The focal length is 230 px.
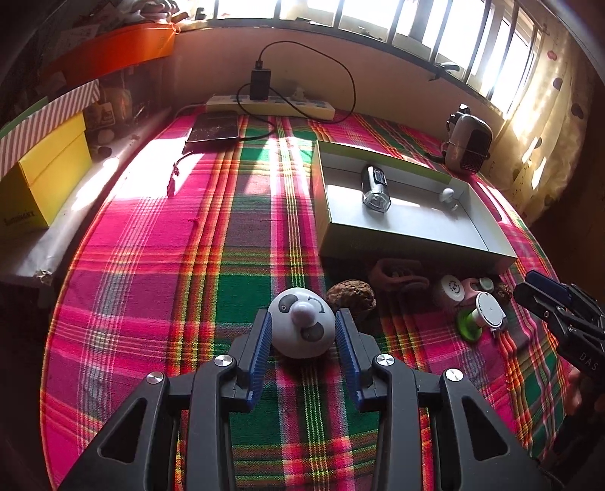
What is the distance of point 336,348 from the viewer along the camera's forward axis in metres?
0.140

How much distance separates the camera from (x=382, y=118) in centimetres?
53.2

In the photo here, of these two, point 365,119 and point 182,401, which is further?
point 365,119

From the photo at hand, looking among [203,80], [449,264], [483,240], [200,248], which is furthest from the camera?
[203,80]

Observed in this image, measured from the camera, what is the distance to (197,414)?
50 millimetres

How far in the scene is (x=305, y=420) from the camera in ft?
0.356

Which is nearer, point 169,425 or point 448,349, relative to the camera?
point 169,425

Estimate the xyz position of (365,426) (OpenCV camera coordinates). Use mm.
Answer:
(38, 102, 109)

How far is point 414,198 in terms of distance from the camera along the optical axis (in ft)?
0.880

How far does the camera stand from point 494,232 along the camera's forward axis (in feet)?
0.750

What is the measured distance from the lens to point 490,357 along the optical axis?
144 mm

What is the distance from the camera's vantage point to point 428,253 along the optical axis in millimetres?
179

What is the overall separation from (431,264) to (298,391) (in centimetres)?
15.8

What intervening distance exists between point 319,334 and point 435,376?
0.225ft

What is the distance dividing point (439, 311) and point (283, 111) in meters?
0.424

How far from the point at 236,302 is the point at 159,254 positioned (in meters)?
0.077

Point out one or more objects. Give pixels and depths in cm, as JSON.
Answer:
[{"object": "brown walnut", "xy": [351, 297], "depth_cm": 13.6}, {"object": "plaid tabletop", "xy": [189, 264], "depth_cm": 16.0}, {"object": "white egg-shaped toy", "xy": [303, 327], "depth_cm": 12.5}]

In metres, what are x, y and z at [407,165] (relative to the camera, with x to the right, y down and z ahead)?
(0.138, -0.119, 0.267)
